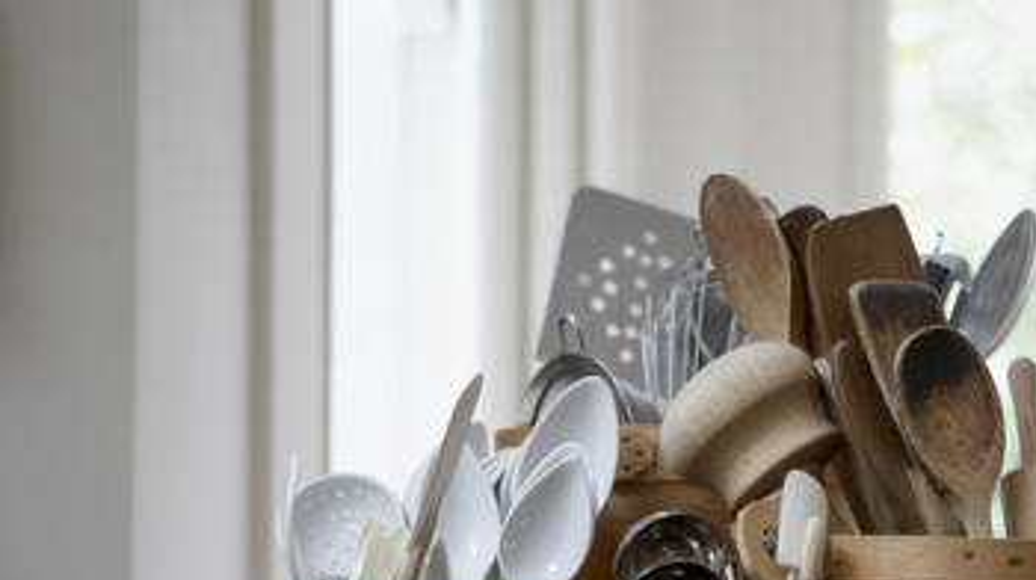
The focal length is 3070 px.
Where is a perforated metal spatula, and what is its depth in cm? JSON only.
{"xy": [614, 276], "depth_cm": 152.9}
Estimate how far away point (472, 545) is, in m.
1.233
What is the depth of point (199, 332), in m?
1.916
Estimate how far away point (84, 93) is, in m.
1.846
